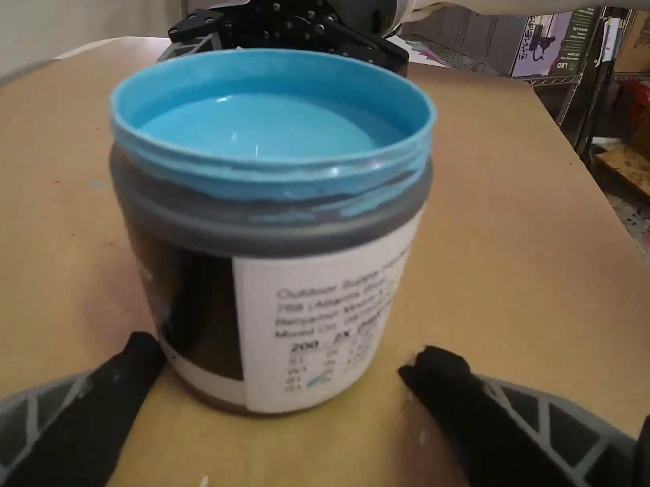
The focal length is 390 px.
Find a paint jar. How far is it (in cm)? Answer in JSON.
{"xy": [272, 172], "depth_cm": 6.1}
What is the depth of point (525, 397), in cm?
8.2
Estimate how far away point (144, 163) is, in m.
0.066
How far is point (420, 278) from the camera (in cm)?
15.3
